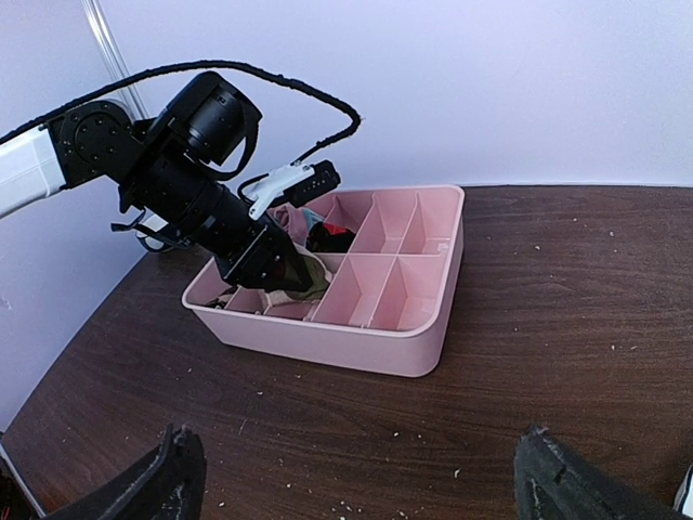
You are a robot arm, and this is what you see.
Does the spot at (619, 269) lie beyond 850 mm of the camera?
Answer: No.
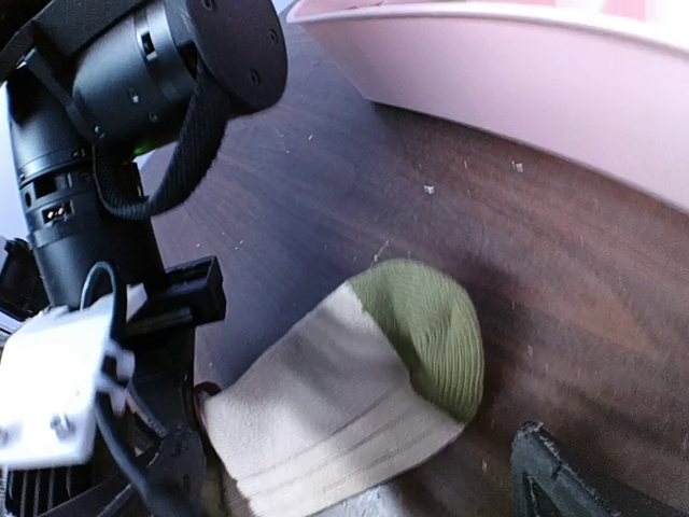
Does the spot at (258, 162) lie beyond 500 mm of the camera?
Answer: No.
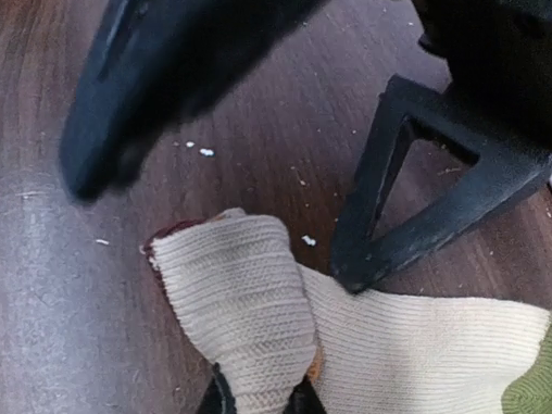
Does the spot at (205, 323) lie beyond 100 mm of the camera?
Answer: No.
